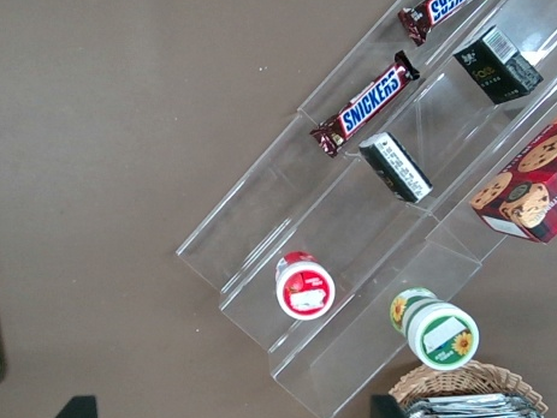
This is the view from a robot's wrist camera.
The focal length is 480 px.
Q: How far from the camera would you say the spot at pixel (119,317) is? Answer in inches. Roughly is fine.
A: It's 24 inches away.
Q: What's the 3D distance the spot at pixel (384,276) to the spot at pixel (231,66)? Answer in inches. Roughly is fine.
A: Around 12 inches, point to point.
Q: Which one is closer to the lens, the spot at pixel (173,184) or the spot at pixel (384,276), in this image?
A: Closer: the spot at pixel (384,276)
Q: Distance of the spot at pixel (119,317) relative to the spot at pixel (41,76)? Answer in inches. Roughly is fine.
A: Approximately 12 inches.
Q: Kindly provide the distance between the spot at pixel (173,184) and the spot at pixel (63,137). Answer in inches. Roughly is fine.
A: Looks like 6 inches.
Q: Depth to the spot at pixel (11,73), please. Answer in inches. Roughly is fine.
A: 23 inches.
